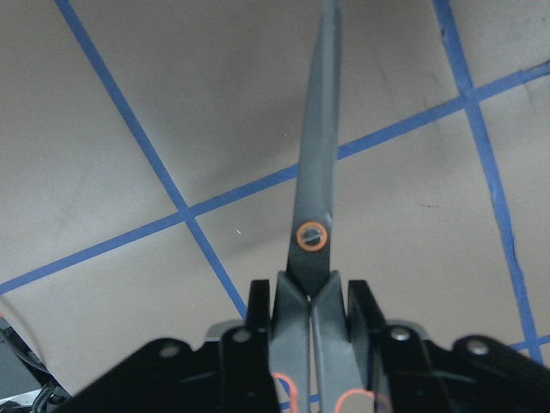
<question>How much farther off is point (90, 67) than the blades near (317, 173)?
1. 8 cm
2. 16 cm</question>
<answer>2. 16 cm</answer>
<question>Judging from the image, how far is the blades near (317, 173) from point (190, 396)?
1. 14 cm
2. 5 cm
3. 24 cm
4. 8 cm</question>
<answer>4. 8 cm</answer>
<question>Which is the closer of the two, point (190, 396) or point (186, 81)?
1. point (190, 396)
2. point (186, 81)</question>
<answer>1. point (190, 396)</answer>
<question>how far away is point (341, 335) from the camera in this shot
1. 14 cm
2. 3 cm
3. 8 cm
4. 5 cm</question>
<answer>1. 14 cm</answer>
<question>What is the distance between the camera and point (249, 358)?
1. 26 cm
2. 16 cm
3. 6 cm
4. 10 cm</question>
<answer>4. 10 cm</answer>
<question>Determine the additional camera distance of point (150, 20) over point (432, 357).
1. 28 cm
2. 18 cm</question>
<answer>2. 18 cm</answer>
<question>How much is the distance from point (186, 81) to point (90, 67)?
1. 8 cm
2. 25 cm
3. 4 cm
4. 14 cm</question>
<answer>1. 8 cm</answer>
